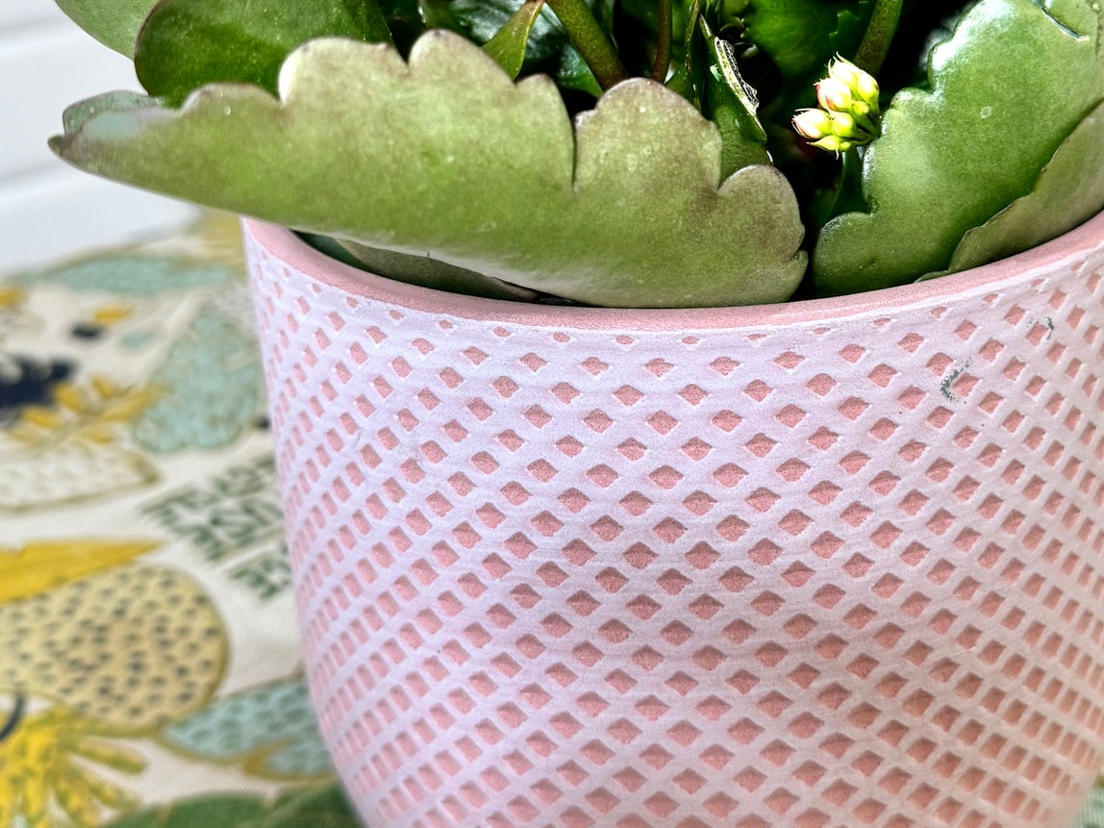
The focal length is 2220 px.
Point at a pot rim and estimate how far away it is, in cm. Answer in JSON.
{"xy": [734, 319], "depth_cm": 30.9}
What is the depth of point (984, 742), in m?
0.348
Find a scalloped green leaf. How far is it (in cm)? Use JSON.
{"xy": [475, 173], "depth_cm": 28.7}
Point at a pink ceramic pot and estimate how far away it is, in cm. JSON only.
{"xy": [722, 603], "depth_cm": 32.4}
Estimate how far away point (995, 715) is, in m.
0.348
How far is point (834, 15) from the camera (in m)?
0.335
